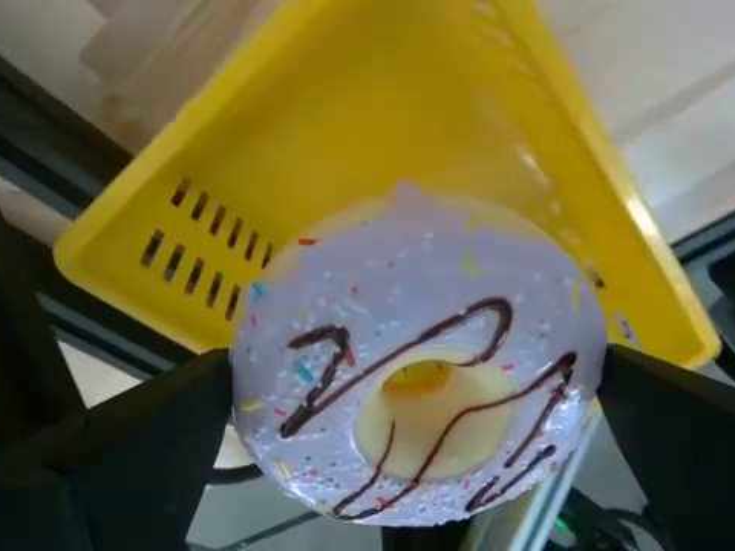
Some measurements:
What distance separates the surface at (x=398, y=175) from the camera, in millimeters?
169

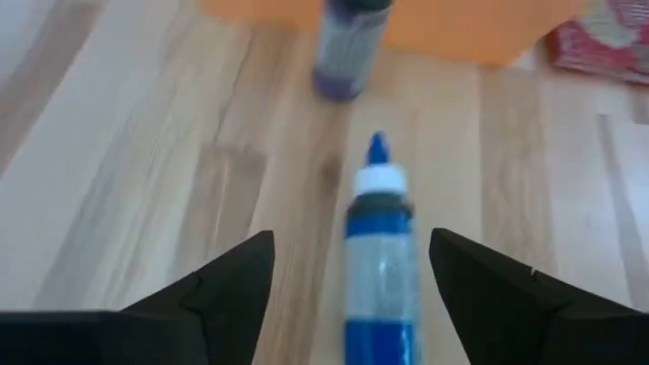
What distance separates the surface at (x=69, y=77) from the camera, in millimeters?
196

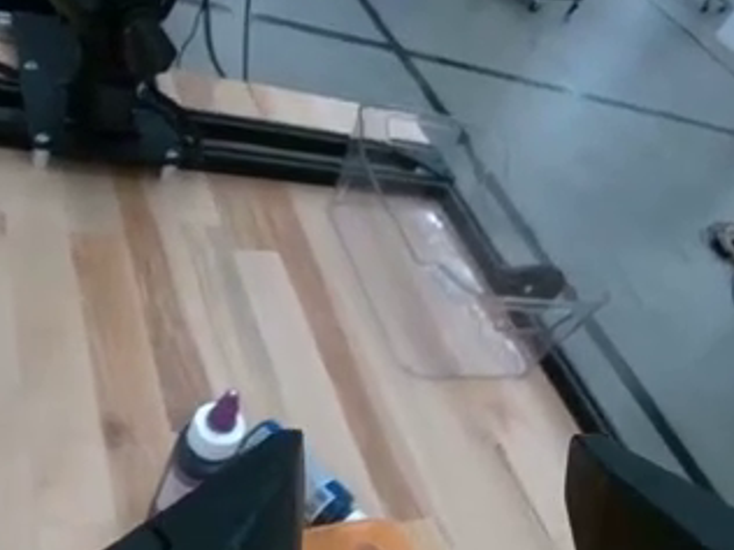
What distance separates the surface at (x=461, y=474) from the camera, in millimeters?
559

